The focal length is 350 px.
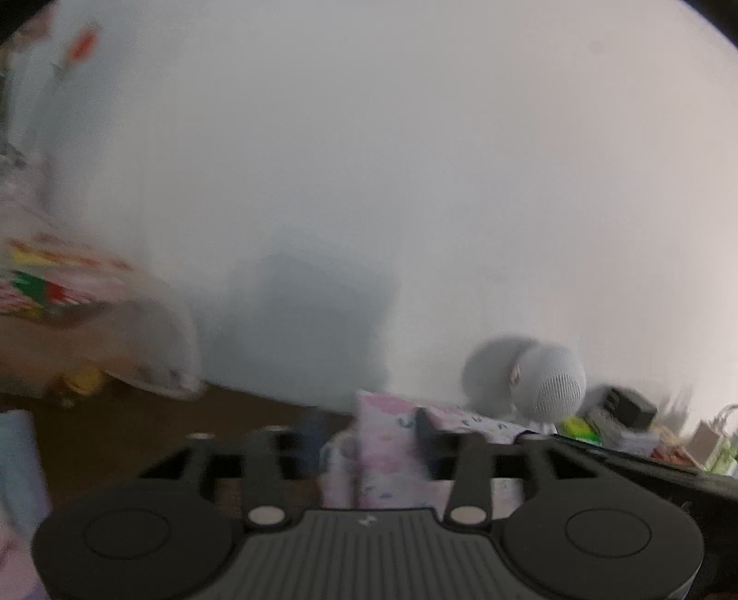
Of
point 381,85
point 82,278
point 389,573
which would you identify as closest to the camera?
point 389,573

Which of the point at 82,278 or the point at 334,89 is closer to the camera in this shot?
the point at 82,278

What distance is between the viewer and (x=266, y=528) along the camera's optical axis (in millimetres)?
55

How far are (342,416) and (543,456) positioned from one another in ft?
0.889

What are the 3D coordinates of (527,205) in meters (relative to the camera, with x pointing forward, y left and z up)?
(0.305, -0.160, 0.130)

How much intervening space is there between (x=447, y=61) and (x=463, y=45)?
1.18 inches

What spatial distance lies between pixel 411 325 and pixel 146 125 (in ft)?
1.230

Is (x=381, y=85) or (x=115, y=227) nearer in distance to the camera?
(x=381, y=85)

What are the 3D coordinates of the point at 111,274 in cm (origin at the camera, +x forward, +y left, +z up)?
(22.4, 21.4, 4.9)

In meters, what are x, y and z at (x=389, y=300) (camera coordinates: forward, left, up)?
(0.338, -0.020, 0.033)

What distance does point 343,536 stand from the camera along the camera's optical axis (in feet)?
0.174

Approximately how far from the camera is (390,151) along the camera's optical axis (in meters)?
0.291

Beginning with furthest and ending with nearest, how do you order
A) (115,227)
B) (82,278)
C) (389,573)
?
(115,227) > (82,278) > (389,573)

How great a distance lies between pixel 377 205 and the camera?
0.308 meters

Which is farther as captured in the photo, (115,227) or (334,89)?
(115,227)

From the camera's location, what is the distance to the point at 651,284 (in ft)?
1.080

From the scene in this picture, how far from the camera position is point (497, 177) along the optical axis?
297 millimetres

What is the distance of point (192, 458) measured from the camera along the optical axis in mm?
80

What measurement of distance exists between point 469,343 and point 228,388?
25.3 cm

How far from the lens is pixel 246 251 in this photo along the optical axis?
1.052 feet

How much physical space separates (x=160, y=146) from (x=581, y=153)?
0.455 m

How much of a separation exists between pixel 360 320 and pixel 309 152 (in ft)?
0.571

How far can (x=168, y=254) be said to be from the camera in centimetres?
31.8
